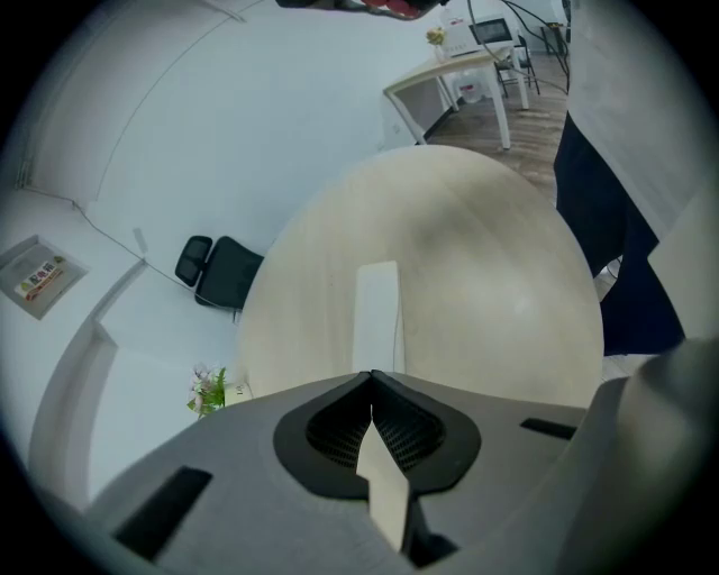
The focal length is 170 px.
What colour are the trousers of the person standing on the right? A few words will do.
Dark navy blue
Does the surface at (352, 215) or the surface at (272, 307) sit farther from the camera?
the surface at (272, 307)
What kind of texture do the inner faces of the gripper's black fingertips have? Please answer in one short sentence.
They have a fine, grid-like texture of small bumps or holes.
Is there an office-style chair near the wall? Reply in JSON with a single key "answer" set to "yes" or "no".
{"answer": "yes"}
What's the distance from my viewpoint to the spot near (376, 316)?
roughly 20.5 cm
